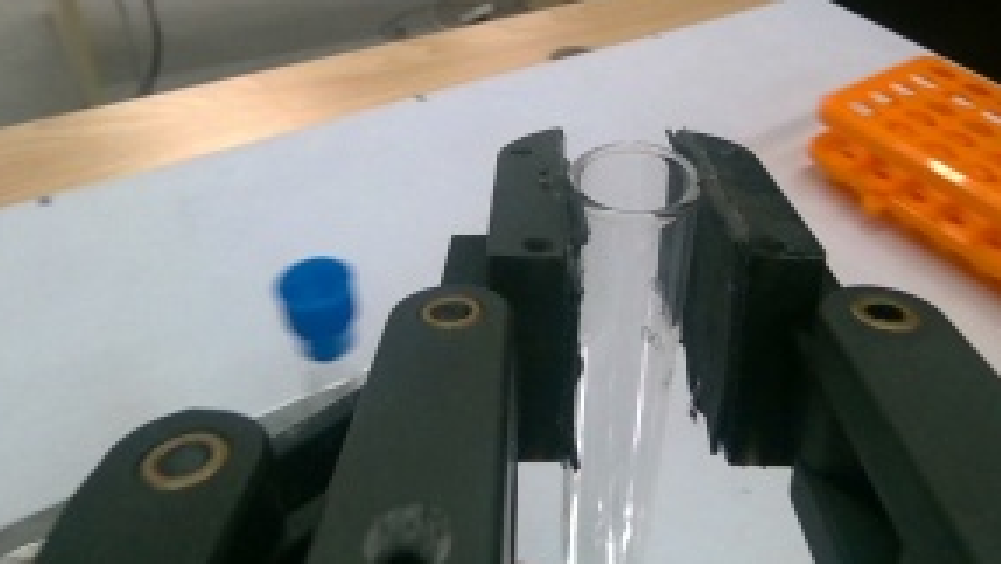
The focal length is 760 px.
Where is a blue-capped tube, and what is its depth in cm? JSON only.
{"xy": [316, 303], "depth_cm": 15.7}
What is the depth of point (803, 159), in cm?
45.2
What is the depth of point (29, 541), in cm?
22.8
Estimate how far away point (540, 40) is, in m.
0.578
